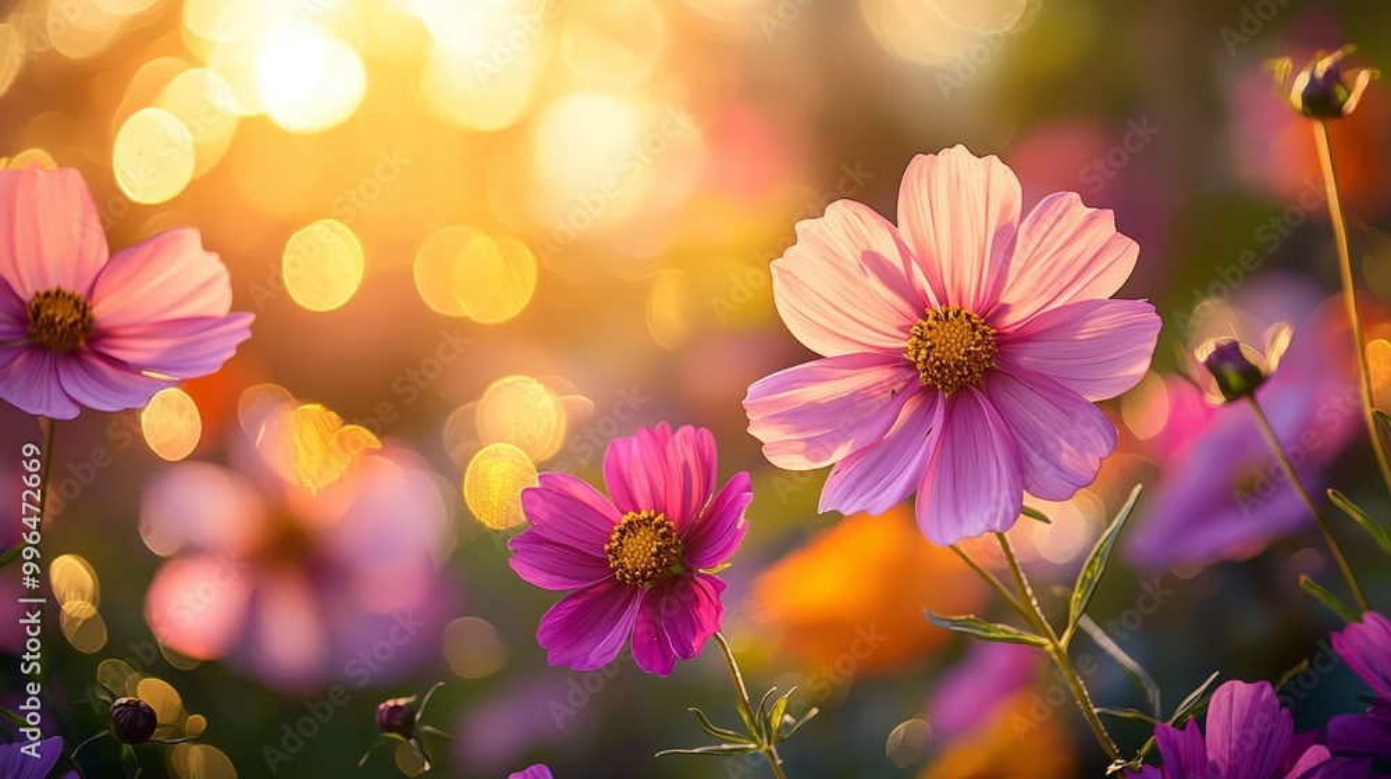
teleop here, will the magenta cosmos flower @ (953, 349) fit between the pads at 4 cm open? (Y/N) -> N
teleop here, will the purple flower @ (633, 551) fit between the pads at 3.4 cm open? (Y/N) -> N
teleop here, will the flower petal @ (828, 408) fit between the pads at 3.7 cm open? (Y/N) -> Y
